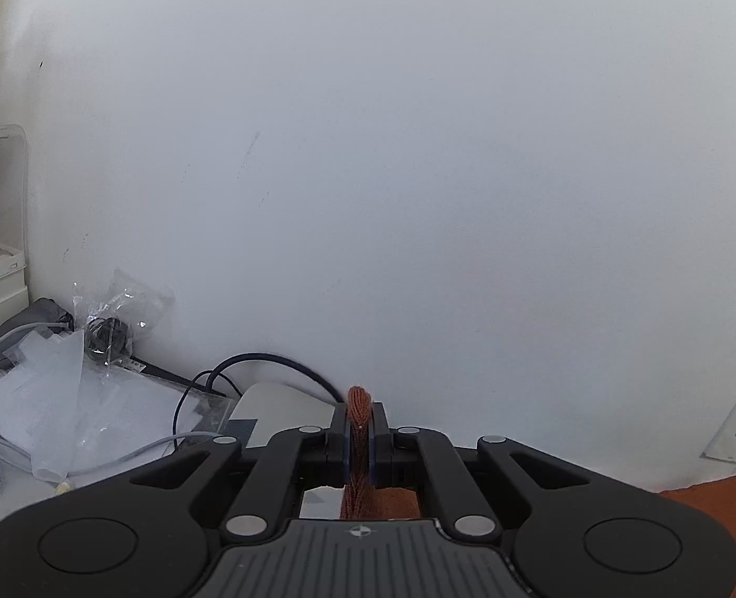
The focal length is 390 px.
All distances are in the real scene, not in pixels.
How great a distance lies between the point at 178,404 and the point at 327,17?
350 millimetres

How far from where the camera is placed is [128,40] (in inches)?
10.24

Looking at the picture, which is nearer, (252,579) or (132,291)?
(252,579)

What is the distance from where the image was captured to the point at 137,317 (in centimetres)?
35.4

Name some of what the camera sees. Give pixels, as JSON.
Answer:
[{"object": "garment", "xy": [359, 407]}]

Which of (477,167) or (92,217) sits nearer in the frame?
(477,167)

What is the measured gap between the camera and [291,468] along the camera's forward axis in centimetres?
8.0

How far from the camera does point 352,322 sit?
1.112 feet

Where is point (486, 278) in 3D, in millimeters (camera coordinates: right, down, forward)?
(96, -17, 311)

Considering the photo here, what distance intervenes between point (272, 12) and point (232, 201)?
0.548ft

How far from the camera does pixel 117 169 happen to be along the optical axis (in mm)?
309

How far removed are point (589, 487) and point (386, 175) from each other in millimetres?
264

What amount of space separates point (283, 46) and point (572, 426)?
0.44 m

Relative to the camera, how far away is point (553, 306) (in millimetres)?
312

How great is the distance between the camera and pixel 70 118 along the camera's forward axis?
291 mm

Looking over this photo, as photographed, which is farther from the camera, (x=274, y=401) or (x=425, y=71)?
(x=274, y=401)

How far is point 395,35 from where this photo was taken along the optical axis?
9.83 inches

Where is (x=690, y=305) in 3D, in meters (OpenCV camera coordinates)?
(0.317, 0.001, 0.290)
